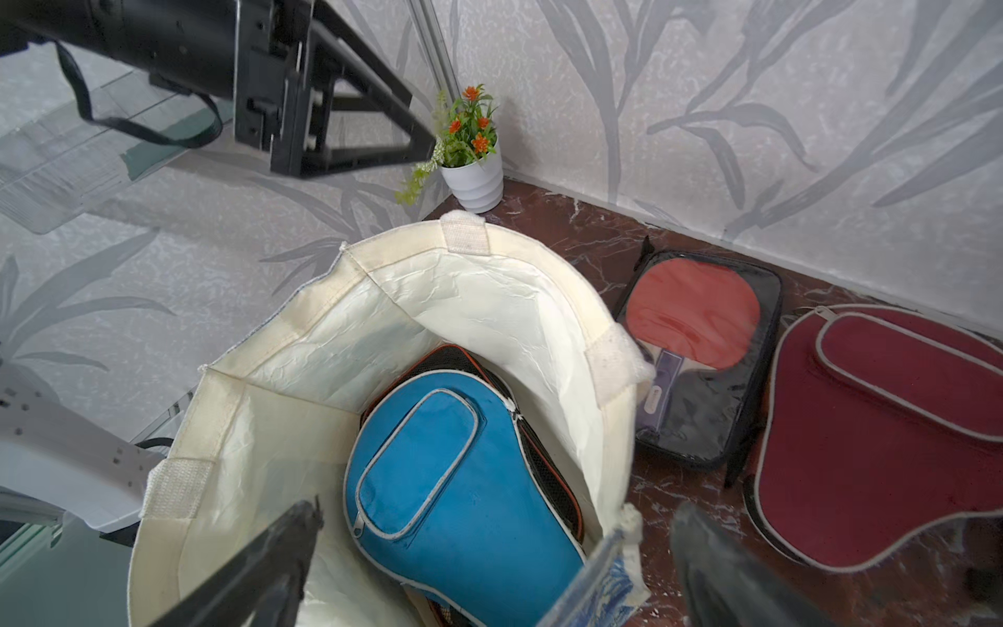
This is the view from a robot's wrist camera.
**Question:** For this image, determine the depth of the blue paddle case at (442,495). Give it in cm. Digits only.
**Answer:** 34.6

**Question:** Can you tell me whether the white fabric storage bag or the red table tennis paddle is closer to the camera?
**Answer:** white fabric storage bag

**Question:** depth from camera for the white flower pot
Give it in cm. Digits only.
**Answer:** 68.0

